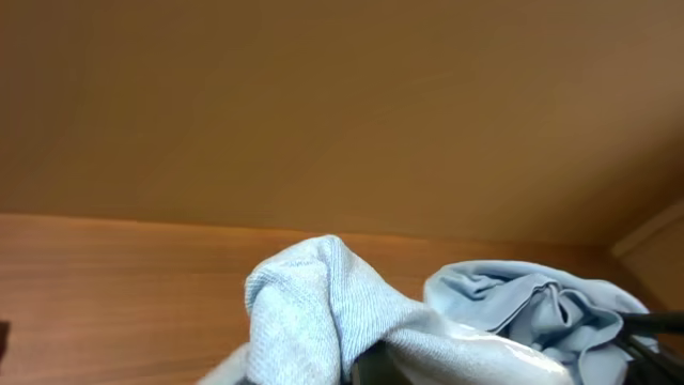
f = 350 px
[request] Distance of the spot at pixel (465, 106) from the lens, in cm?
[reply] 51.4 centimeters
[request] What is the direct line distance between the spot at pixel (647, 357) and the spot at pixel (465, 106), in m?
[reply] 0.372 meters
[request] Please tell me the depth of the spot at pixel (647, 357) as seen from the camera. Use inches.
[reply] 9.1 inches
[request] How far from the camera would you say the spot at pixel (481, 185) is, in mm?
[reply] 640 millimeters
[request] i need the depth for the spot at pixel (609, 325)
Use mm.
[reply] 231 millimeters
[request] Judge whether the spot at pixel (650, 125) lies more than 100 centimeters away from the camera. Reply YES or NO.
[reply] NO
